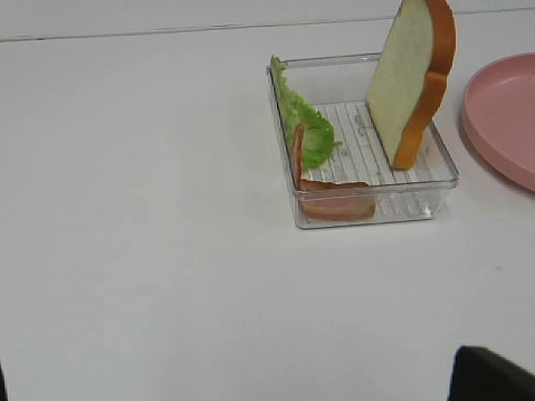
Which side border of the image, right or left, has more space between it and the bread at 409,84?
Answer: left
Which side of the lettuce at 319,136, right or left in the camera view, faces away from the bread at 409,84?
Answer: left
